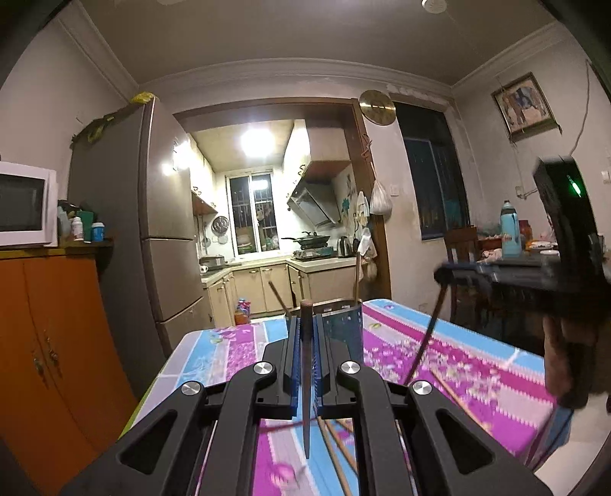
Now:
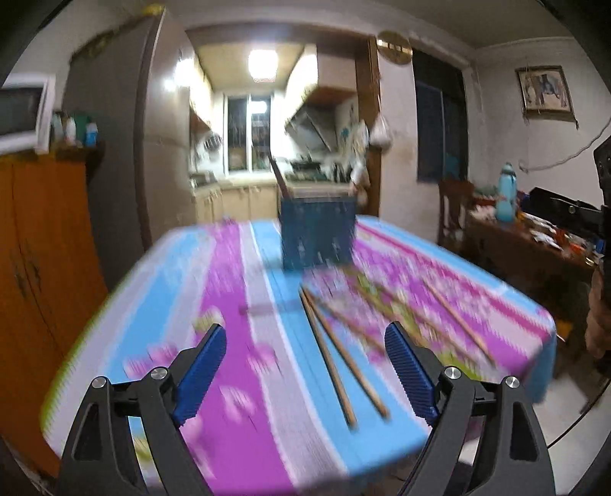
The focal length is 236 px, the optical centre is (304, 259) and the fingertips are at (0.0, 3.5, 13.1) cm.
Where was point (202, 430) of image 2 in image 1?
out of view
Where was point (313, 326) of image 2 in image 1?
[325, 439]
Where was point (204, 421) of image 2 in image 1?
out of view
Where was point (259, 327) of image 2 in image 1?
[277, 444]
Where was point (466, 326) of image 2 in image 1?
[474, 416]
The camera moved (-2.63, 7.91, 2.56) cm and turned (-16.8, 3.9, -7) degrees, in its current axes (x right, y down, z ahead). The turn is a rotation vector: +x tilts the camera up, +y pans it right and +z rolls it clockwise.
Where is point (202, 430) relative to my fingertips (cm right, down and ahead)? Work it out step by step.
Match in image 1: out of view, so can't triangulate
Estimated depth ≈ 14.4 cm
Right of the camera ≈ -8.5 cm
Down from the camera ≈ 14.2 cm
Offset = (right, down, depth) − fingertips = (-8.5, 14.2, 14.4) − (0.0, 3.5, 13.1) = (-8.5, 10.7, 1.3) cm
Between the fingers? no
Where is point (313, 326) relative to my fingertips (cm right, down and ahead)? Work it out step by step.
Match in image 1: (325, 439)
Lens distortion: too large to triangulate
Estimated depth ≈ 28.5 cm
Right of the camera ≈ 1.1 cm
Down from the camera ≈ 8.3 cm
Offset = (right, down, depth) − fingertips = (1.1, 8.3, 28.5) − (0.0, 3.5, 13.1) = (1.1, 4.8, 15.4) cm
Between the fingers? no
